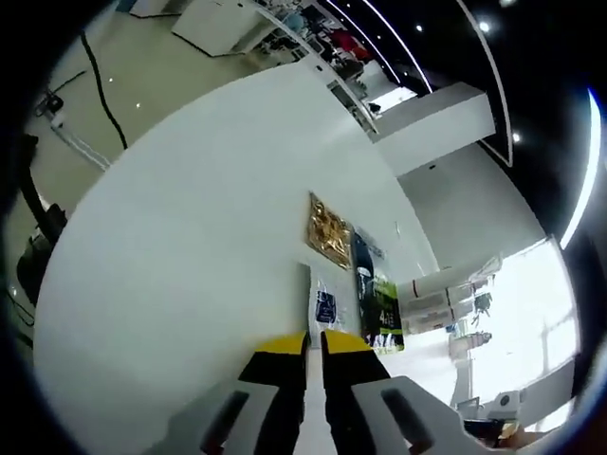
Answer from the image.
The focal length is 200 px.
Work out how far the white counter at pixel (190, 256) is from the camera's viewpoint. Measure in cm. 8.7 cm
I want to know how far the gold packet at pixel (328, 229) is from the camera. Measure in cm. 20.0 cm
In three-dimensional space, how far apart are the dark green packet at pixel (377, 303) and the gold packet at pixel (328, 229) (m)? 0.105 m
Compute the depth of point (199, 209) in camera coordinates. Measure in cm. 10.0 cm
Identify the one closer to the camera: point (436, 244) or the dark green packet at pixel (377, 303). the dark green packet at pixel (377, 303)
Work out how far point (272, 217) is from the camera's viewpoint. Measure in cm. 14.7 cm
